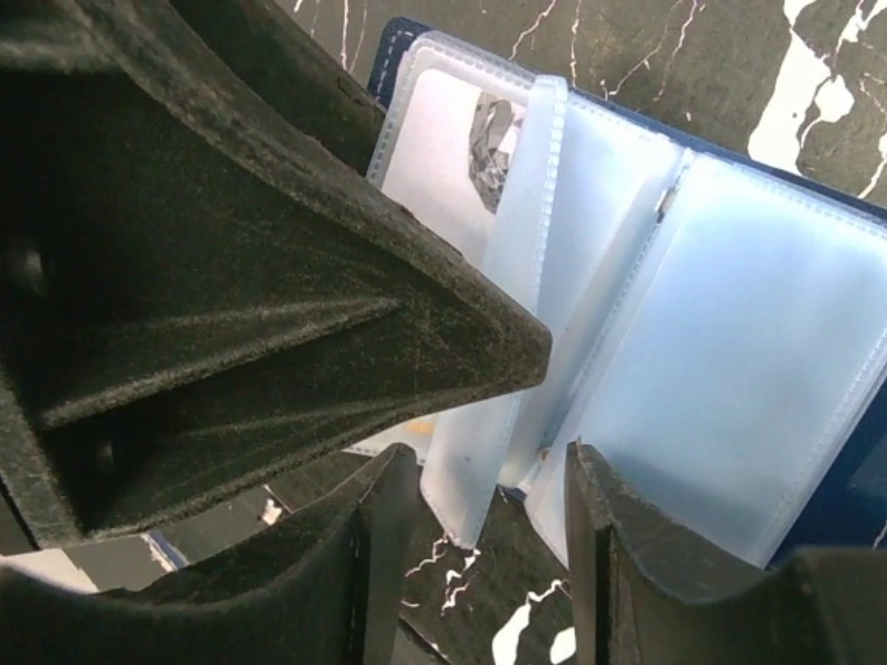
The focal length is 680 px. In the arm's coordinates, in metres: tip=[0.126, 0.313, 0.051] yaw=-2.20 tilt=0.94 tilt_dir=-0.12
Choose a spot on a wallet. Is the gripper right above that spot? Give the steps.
Wallet: at (802, 342)
Where the gripper would land: (485, 459)
Gap right in the image ≈ 0.064 m
Gap up in the image ≈ 0.026 m
Image right, in the arm's axes = (cos(yaw), sin(yaw)) = (cos(-2.20), sin(-2.20)) = (-0.589, -0.808)
Image up, in the arm's axes = (-sin(yaw), cos(yaw)) = (0.808, -0.589)
Move = gap right · image right + gap up · image up = 0.064 · (-0.589, -0.808) + 0.026 · (0.808, -0.589) = (-0.017, -0.067) m
New position = tip + move = (0.126, 0.313) + (-0.017, -0.067) = (0.109, 0.246) m
Length of the move = √((-0.017)² + (-0.067)²) = 0.069 m
Lined up (within 0.02 m)? 0.069 ≥ 0.02, so no
